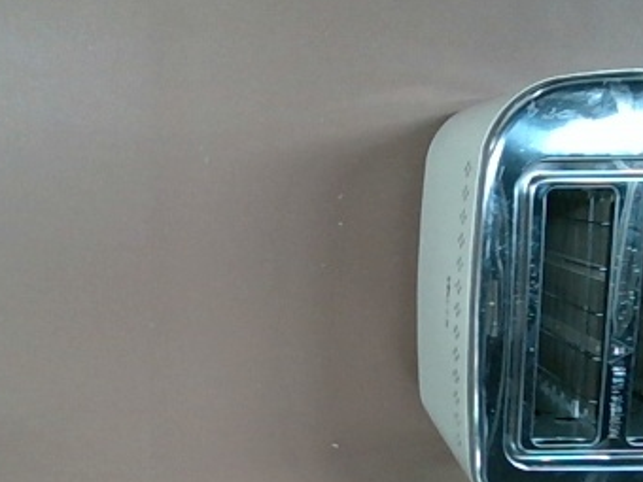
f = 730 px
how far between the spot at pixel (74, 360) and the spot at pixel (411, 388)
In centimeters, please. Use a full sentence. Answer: The distance separating the spot at pixel (74, 360) and the spot at pixel (411, 388) is roughly 26.9 cm.
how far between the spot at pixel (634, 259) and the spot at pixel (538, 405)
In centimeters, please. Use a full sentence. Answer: The distance separating the spot at pixel (634, 259) and the spot at pixel (538, 405) is roughly 9.6 cm.
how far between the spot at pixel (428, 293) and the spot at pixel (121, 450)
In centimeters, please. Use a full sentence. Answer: The distance separating the spot at pixel (428, 293) and the spot at pixel (121, 450) is roughly 27.5 cm.
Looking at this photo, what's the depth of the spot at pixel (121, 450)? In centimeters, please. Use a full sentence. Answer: From the viewpoint of this photo, the spot at pixel (121, 450) is 57.0 cm away.
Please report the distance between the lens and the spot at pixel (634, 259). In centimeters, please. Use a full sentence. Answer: The camera sees the spot at pixel (634, 259) at a depth of 40.5 cm.
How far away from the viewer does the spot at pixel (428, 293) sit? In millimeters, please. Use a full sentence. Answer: From the viewpoint of this photo, the spot at pixel (428, 293) is 528 mm away.
